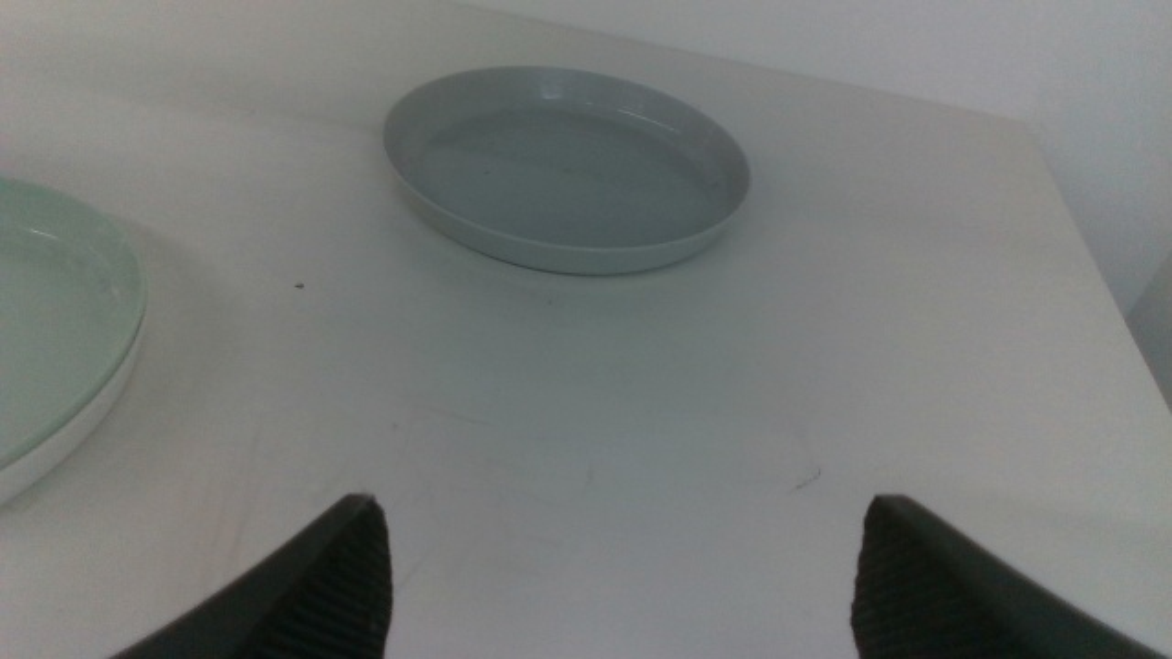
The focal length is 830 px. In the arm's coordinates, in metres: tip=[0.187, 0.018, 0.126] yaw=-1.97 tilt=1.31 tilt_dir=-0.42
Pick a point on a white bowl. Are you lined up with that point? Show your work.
White bowl: at (46, 460)
Going straight down, the gripper lands: below the image
Offset right in the image ≈ -0.160 m
Offset up in the image ≈ 0.102 m
Image right, in the arm's axes = (cos(yaw), sin(yaw)) = (cos(-1.97), sin(-1.97)) = (-0.389, -0.921)
Image up, in the arm's axes = (-sin(yaw), cos(yaw)) = (0.921, -0.389)
Move = offset right * image right + offset up * image up = -0.160 * (-0.389, -0.921) + 0.102 * (0.921, -0.389) = (0.156, 0.108) m
New position = tip + move = (0.187, 0.018) + (0.156, 0.108) = (0.343, 0.126) m
Distance to move = sqrt(0.156^2 + 0.108^2) = 0.190 m
Lined up (within 0.02 m)? 0.190 >= 0.02, so no
